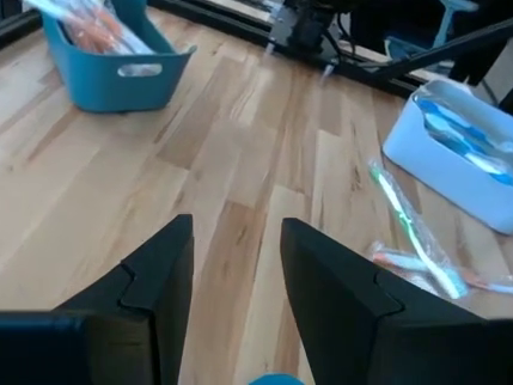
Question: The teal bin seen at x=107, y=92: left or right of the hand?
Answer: left

